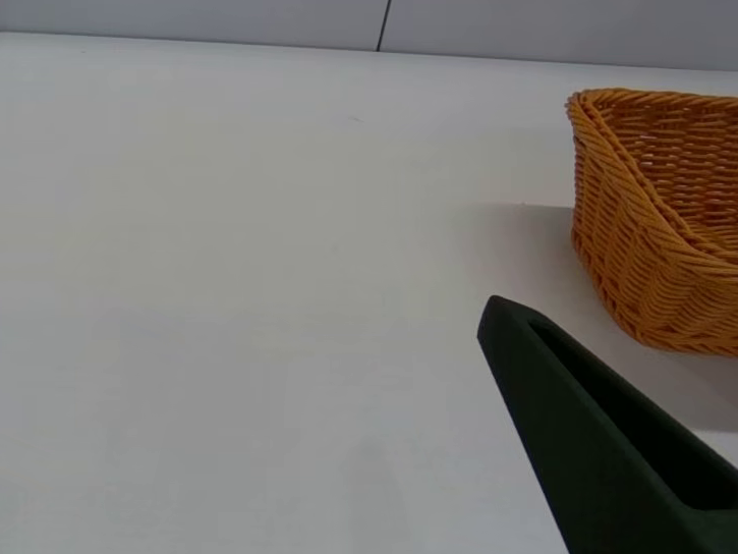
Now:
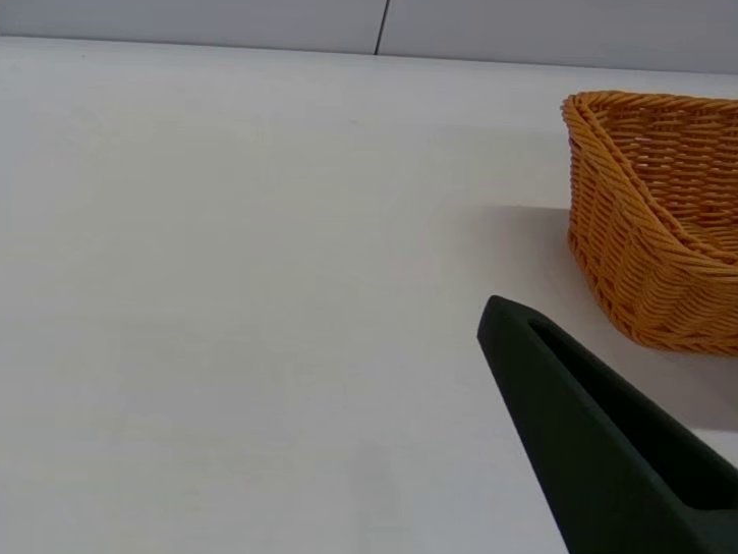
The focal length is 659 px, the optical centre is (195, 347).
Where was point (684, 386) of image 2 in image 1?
[688, 387]
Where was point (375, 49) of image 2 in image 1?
[377, 46]
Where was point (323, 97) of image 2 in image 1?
[324, 94]
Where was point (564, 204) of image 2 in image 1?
[568, 202]
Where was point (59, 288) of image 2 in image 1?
[59, 287]
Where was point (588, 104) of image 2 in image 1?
[593, 102]
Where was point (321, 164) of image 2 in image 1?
[322, 162]
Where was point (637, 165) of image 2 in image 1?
[642, 163]
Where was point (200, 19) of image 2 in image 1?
[201, 16]
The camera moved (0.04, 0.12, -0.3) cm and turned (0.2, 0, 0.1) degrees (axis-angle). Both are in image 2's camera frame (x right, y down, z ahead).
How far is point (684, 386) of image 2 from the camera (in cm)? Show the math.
Same point in image 1: (688, 387)
Lens distortion: small
With the camera's turn undone = (688, 387) rotated by (-0.2, 0, -0.1) degrees = (688, 388)
Disparity in x = 688 − 684 = 4 px, too small to triangulate
Depth by eye ≈ 37.4 cm
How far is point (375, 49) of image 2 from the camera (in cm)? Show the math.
Same point in image 1: (377, 46)
Lens distortion: small
With the camera's turn undone = (377, 46) rotated by (-0.2, 0, -0.1) degrees = (376, 48)
Disparity in x = 376 − 375 = 1 px, too small to triangulate
Depth by eye ≈ 68.9 cm
